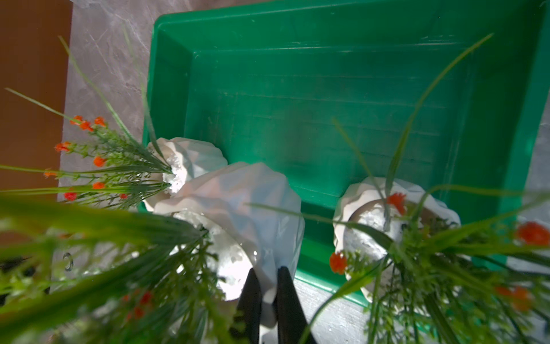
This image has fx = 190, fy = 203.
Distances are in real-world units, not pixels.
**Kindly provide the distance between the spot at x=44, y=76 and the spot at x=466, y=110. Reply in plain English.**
Measured in 3D, the distance from the spot at x=44, y=76 to the spot at x=466, y=110 is 74.0 centimetres.

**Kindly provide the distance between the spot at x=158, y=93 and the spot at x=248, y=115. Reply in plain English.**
Measured in 3D, the distance from the spot at x=158, y=93 to the spot at x=248, y=115 is 12.4 centimetres.

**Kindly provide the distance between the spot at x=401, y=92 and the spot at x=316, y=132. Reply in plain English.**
Measured in 3D, the distance from the spot at x=401, y=92 to the spot at x=316, y=132 is 9.3 centimetres.

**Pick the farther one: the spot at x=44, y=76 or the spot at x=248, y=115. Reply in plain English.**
Between the spot at x=44, y=76 and the spot at x=248, y=115, the greater distance from the camera belongs to the spot at x=44, y=76.

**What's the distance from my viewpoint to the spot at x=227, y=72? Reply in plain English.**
The picture puts the spot at x=227, y=72 at a depth of 27.8 centimetres.

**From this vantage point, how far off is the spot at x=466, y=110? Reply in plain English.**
The z-distance from the camera to the spot at x=466, y=110 is 18.1 centimetres.

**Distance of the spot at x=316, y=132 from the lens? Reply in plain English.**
Seen from the camera, the spot at x=316, y=132 lies at a depth of 23.3 centimetres.

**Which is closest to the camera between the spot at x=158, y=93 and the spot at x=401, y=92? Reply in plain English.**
Between the spot at x=158, y=93 and the spot at x=401, y=92, the one closer to the camera is the spot at x=401, y=92.

